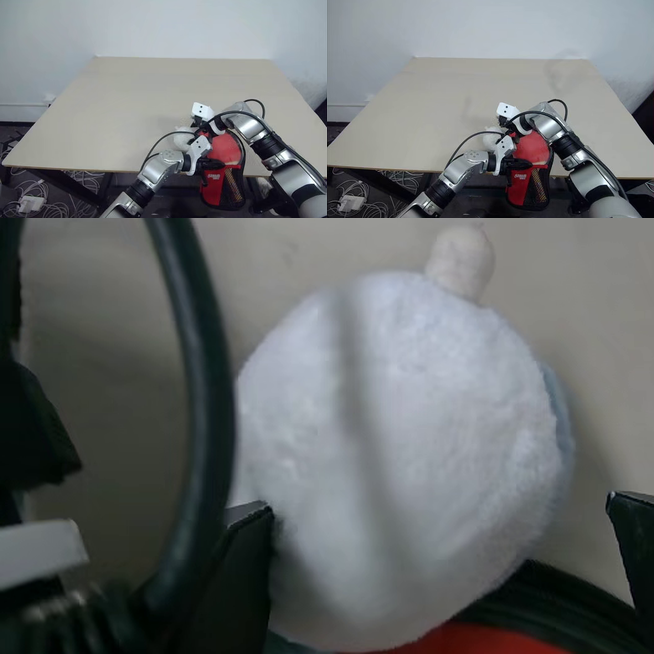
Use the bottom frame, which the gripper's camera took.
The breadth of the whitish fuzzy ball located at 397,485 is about 6.3 cm.
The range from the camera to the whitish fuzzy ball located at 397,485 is 8.5 cm.
